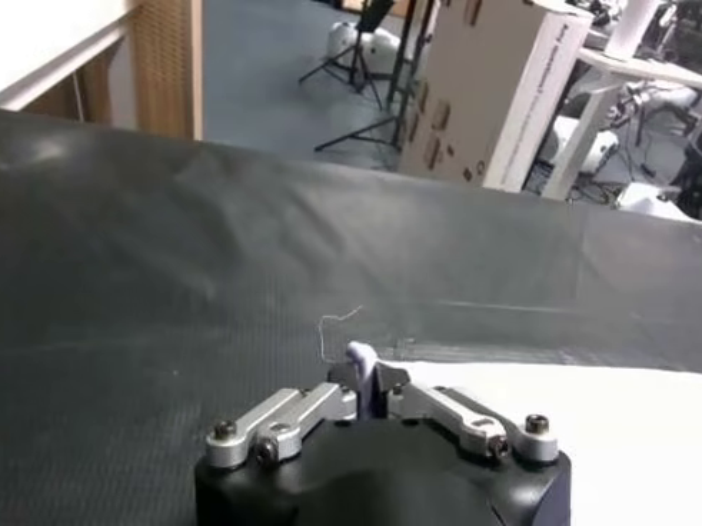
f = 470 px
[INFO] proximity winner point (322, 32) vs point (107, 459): Point (107, 459).
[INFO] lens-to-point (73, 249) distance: 0.25m.
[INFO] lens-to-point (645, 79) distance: 1.11m.
